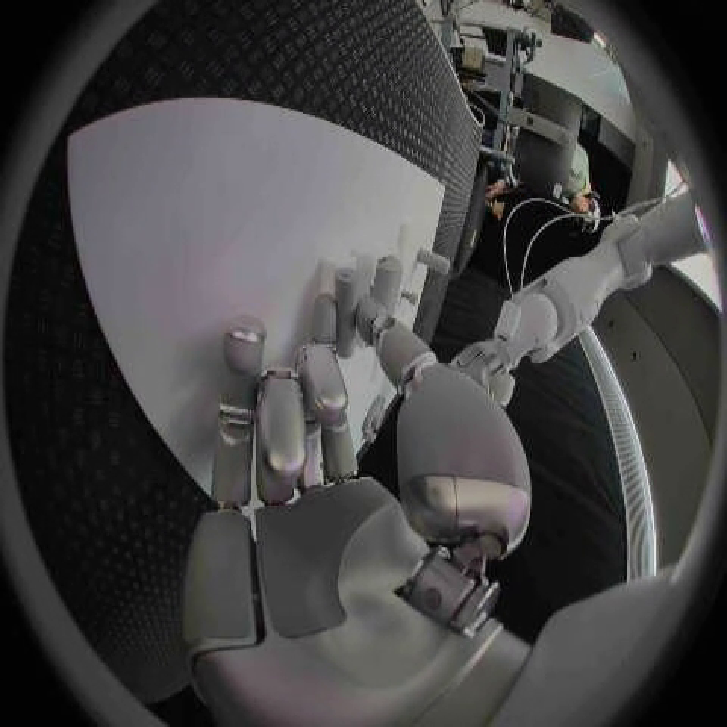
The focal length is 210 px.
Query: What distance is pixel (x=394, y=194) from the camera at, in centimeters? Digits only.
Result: 16.2
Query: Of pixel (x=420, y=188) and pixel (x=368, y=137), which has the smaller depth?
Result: pixel (x=368, y=137)
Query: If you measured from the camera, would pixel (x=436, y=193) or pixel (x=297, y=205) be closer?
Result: pixel (x=297, y=205)
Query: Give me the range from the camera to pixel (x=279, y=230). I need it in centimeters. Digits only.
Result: 9.0
